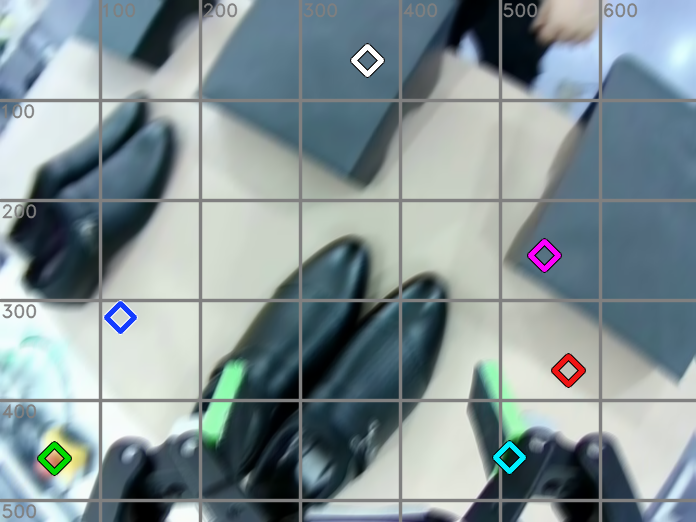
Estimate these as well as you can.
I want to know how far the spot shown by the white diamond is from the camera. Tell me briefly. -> Maybe 0.334m.
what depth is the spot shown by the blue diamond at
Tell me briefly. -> Roughly 0.423m from the viewpoint.
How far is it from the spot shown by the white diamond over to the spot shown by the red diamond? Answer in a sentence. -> It's about 0.356m.
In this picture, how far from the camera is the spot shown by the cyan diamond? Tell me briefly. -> Depth: 0.088m.
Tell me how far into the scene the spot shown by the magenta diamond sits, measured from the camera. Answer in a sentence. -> I'd say 0.300m.
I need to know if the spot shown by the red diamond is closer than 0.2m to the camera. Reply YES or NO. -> NO
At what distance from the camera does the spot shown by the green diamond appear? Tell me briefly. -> 0.468m or so.
